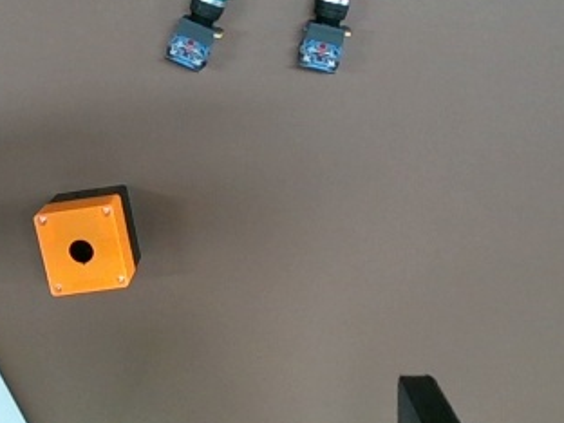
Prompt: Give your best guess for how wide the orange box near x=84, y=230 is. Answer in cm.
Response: That'd be about 8.3 centimetres.

